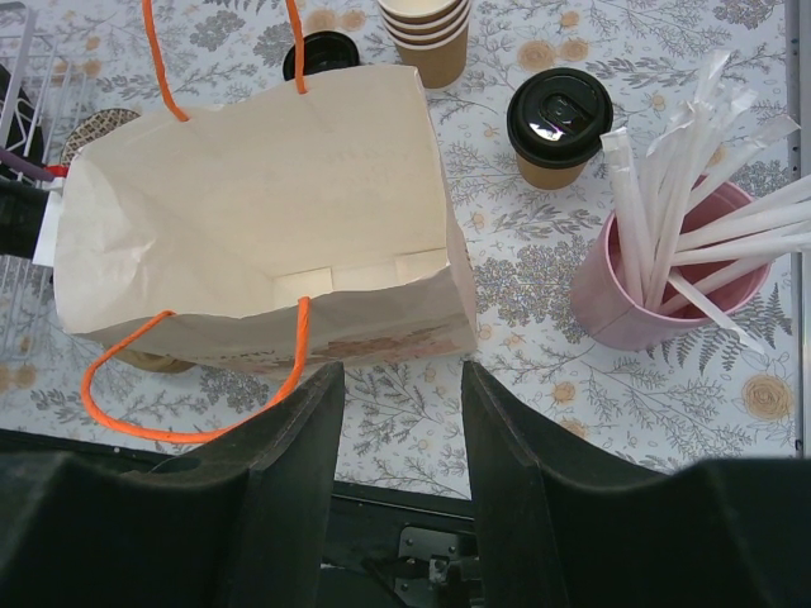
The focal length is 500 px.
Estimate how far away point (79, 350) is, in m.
0.572
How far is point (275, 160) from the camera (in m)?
0.333
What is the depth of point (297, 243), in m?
0.465
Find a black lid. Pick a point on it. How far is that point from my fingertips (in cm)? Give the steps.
Where the fingertips would meet: pixel (401, 373), depth ~ 14.9 cm
Black lid: pixel (561, 110), depth ~ 41.4 cm
Ahead = object depth - fingertip depth = 41.4 - 14.9 = 26.5 cm
Right of the fingertips ~ 13.2 cm
Down from the fingertips ~ -18.5 cm
Total distance = sqrt(ahead**2 + right**2 + down**2) = sqrt(26.5**2 + 13.2**2 + (-18.5)**2) = 34.9 cm
